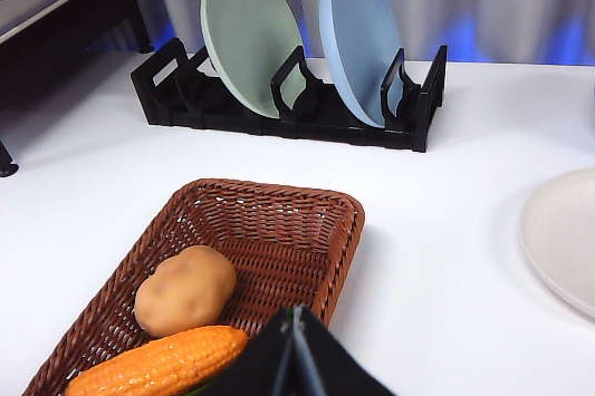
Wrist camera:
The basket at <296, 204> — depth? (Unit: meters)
0.469 meters or so.
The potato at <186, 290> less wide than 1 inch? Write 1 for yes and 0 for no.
0
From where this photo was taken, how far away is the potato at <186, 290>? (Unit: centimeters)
Close to 39.1 centimeters.
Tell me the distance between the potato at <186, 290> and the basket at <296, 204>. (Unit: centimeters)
Straight line: 13.5 centimeters.
